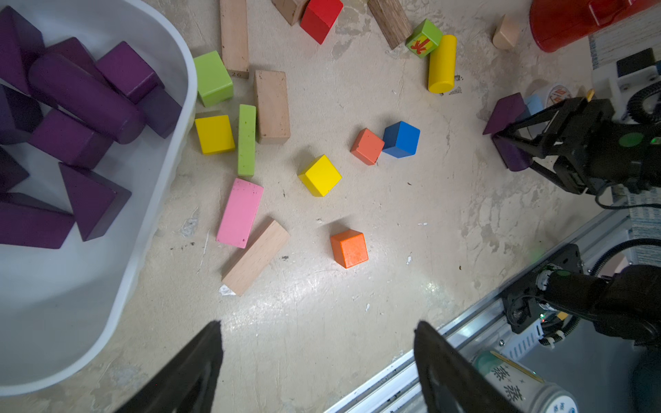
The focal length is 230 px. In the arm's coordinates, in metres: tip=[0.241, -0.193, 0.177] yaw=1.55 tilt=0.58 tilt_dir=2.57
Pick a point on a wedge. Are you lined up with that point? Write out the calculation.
Wedge: pixel (504, 113)
Going straight down, the gripper lands at: (272, 256)
Offset right in the image ≈ 0.322 m
Offset up in the image ≈ 0.168 m
Image right, in the arm's axes = (cos(yaw), sin(yaw)) = (cos(1.55), sin(1.55)) = (0.021, 1.000)
Image up, in the arm's axes = (-sin(yaw), cos(yaw)) = (-1.000, 0.021)
Move = offset right * image right + offset up * image up = 0.322 * (0.021, 1.000) + 0.168 * (-1.000, 0.021) = (-0.161, 0.326) m
New position = tip + move = (0.241, -0.193) + (-0.161, 0.326) = (0.080, 0.133) m
Distance to move = sqrt((-0.161)^2 + 0.326^2) = 0.364 m
Lined up (within 0.02 m)? 0.364 >= 0.02, so no
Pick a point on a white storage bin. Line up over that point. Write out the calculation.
White storage bin: pixel (53, 304)
Going straight down, the gripper lands at: (272, 256)
Offset right in the image ≈ -0.177 m
Offset up in the image ≈ -0.027 m
Image right, in the arm's axes = (cos(yaw), sin(yaw)) = (cos(1.55), sin(1.55)) = (0.021, 1.000)
Image up, in the arm's axes = (-sin(yaw), cos(yaw)) = (-1.000, 0.021)
Move = offset right * image right + offset up * image up = -0.177 * (0.021, 1.000) + (-0.027) * (-1.000, 0.021) = (0.023, -0.178) m
New position = tip + move = (0.241, -0.193) + (0.023, -0.178) = (0.264, -0.371) m
Distance to move = sqrt(0.023^2 + (-0.178)^2) = 0.179 m
Lined up to begin with (within 0.02 m)? 0.179 >= 0.02, so no
